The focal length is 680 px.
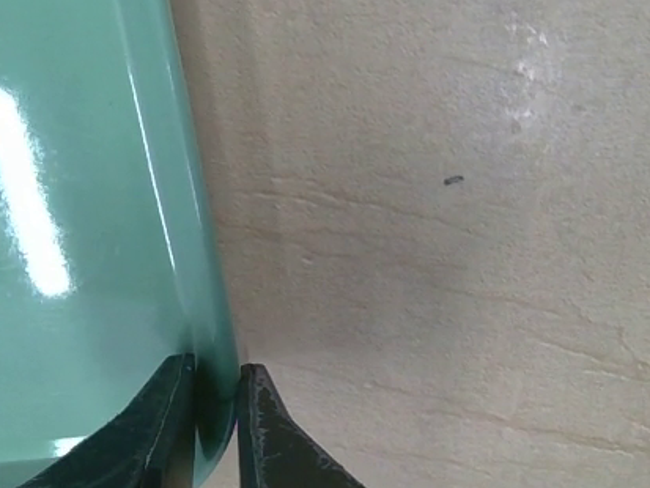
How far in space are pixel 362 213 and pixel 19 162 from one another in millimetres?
71

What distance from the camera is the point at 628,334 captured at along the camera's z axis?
0.162m

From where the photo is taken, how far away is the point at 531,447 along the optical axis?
0.574ft

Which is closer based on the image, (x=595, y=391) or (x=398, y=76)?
(x=398, y=76)

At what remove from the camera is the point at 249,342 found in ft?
0.513

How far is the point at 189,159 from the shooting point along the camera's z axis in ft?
0.441

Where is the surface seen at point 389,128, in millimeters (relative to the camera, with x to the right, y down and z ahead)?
(12, -23, 137)

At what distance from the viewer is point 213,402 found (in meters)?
0.155

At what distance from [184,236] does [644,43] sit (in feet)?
0.315

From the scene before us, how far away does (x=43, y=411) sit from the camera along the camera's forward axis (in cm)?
15.6

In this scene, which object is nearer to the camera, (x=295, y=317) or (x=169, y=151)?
(x=169, y=151)

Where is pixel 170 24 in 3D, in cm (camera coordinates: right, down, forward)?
(-2.9, -4.1, 12.4)

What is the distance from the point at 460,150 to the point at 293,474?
3.14 inches

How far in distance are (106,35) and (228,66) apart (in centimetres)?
2.3

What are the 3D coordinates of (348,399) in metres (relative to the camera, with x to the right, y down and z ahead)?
(0.005, 0.038, 0.165)

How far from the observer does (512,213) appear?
14.6cm

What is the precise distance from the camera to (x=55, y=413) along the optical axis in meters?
0.157

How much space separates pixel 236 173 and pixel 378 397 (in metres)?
0.066

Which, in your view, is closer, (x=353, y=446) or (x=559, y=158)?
(x=559, y=158)

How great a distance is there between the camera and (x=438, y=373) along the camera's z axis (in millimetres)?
163
